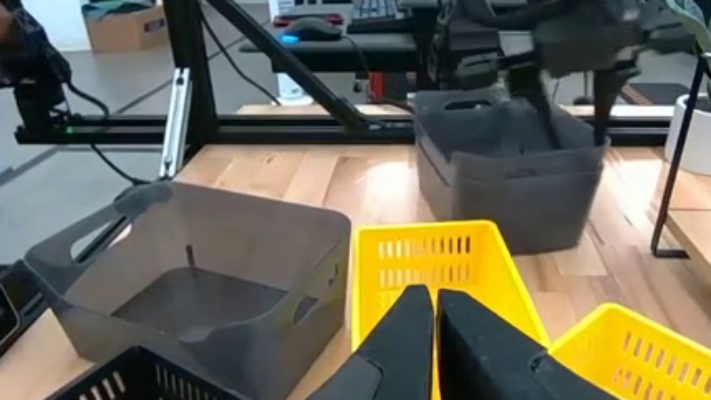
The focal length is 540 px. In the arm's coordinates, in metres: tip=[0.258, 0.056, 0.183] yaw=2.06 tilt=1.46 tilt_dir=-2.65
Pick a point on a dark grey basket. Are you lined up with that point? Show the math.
Dark grey basket: pixel (506, 175)
Spot straight below the gripper: below the picture
Offset right in the picture ≈ 0.085 m
Offset up in the picture ≈ 0.321 m
Picture right, in the arm's axes = (cos(yaw), sin(yaw)) = (cos(2.06), sin(2.06)) = (-0.470, 0.883)
Picture up, in the arm's axes = (-sin(yaw), cos(yaw)) = (-0.883, -0.470)
Move = offset right * picture right + offset up * picture up = 0.085 * (-0.470, 0.883) + 0.321 * (-0.883, -0.470) = (-0.323, -0.076) m
Target = tip + move = (0.258, 0.056) + (-0.323, -0.076) = (-0.065, -0.020) m
Distance to move = sqrt((-0.323)^2 + (-0.076)^2) = 0.332 m
Lined up (within 0.02 m)? 0.332 >= 0.02, so no
